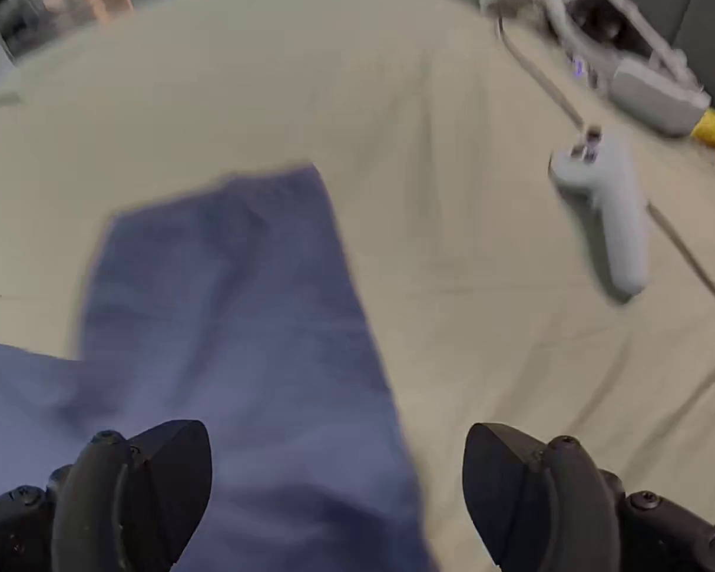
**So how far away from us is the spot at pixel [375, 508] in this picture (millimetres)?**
128 millimeters.

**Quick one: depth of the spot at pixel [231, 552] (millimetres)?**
116 millimeters.

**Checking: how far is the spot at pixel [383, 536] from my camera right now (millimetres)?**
123 millimeters.

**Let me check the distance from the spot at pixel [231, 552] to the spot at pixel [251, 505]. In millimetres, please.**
28 millimeters.

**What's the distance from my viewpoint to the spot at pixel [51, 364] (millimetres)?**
147 millimeters.

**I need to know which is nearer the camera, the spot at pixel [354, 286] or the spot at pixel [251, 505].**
The spot at pixel [251, 505].

